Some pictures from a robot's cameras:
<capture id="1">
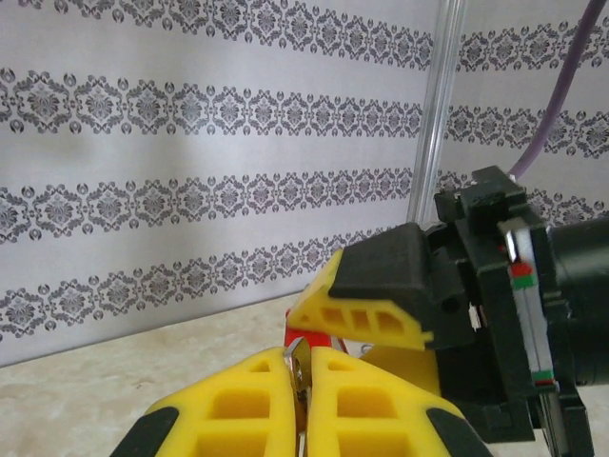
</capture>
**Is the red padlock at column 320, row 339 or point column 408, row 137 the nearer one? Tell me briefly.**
The red padlock at column 320, row 339.

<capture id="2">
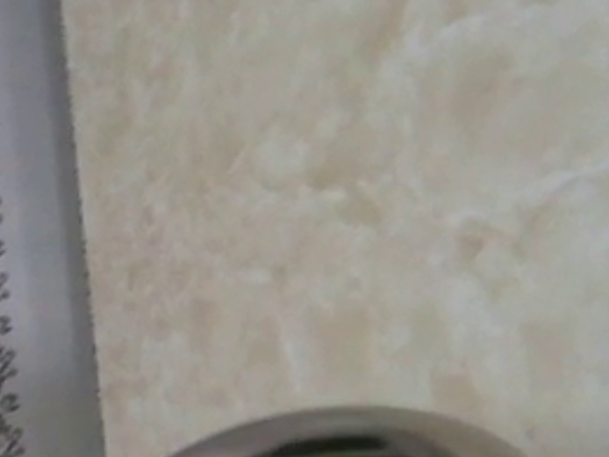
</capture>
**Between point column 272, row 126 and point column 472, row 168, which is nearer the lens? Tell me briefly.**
Point column 472, row 168 is the nearer one.

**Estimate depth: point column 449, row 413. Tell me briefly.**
It's about 33 cm away.

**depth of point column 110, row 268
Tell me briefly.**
Looks like 60 cm.

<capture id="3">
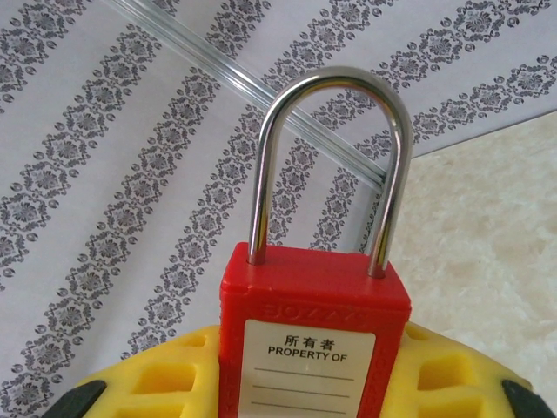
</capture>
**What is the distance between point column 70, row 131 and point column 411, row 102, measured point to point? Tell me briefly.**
Somewhere around 61 cm.

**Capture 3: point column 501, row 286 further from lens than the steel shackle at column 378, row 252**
Yep.

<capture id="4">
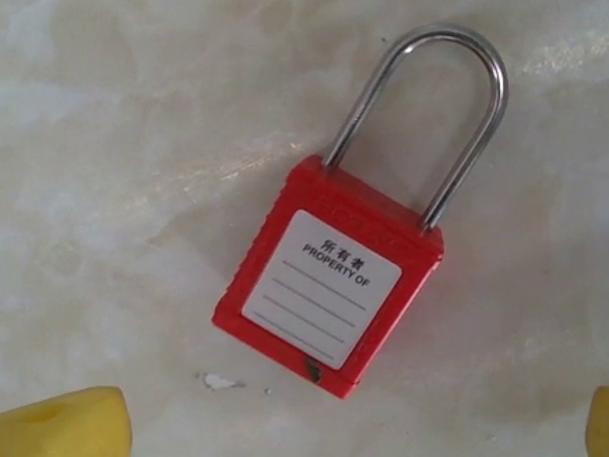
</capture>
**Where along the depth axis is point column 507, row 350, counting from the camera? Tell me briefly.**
Around 14 cm.

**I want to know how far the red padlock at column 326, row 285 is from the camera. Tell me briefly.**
13 cm from the camera.

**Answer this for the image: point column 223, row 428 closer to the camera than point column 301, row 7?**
Nope.

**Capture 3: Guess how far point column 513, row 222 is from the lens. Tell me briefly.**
Looks like 51 cm.

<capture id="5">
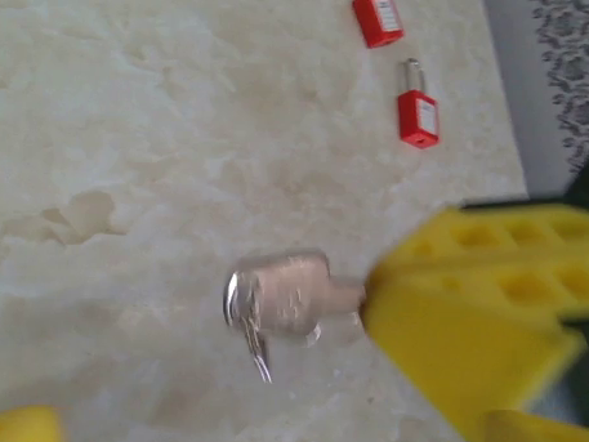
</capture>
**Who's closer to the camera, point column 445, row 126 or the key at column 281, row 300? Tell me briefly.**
The nearer one is the key at column 281, row 300.

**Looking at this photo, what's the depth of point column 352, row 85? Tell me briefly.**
Close to 46 cm.

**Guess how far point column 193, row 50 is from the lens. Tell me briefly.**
I'd say 34 cm.

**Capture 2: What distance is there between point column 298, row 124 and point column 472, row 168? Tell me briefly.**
About 11 cm apart.

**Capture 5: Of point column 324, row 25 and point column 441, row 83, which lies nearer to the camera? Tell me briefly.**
Point column 324, row 25, by the look of it.

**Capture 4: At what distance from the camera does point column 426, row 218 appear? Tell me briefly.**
Roughly 13 cm from the viewpoint.

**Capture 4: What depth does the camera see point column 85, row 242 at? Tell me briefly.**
About 16 cm from the camera.

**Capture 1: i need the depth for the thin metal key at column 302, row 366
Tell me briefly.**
The depth is 8 cm.

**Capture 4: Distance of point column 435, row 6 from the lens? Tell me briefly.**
Its depth is about 12 cm.

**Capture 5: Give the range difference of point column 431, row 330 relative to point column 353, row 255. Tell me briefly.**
Just about -30 cm.

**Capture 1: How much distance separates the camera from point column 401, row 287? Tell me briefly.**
Its depth is about 12 cm.

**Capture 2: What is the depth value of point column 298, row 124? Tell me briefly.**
Estimated at 41 cm.

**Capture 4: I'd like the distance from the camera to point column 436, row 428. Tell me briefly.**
Looks like 15 cm.

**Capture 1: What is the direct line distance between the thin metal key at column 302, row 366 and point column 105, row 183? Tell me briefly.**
About 51 cm apart.

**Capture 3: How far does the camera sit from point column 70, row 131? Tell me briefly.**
Somewhere near 58 cm.

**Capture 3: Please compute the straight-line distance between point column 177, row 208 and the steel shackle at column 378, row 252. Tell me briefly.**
They're about 61 cm apart.

